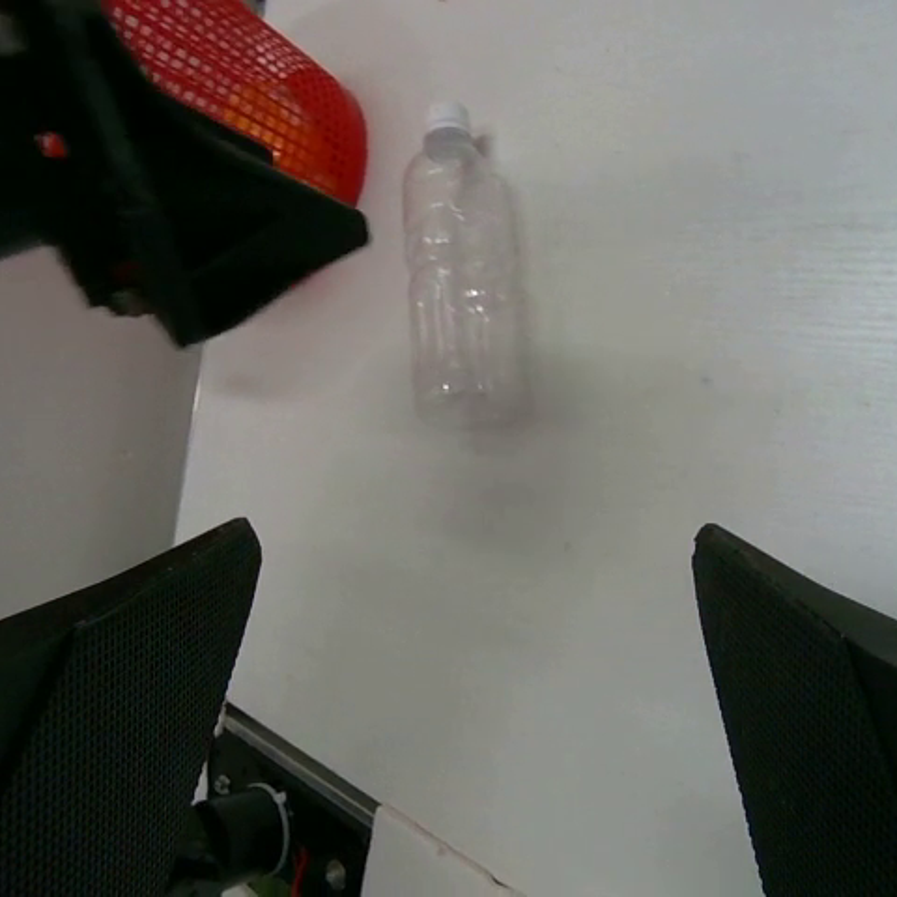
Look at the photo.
Q: Estimate the actual length of the bottle at (460, 262). Reply in plain English.
A: Probably 21.1 centimetres.
Q: The bottle at (460, 262) is how far from the camera? Reply in plain English.
A: I'd say 48.3 centimetres.
Q: width of the bottle at (460, 262)? Reply in plain English.
A: Maybe 7.8 centimetres.
Q: Tell me how far into the scene the bin at (260, 85) sits, measured from the camera. Reply in plain English.
A: Around 49.6 centimetres.
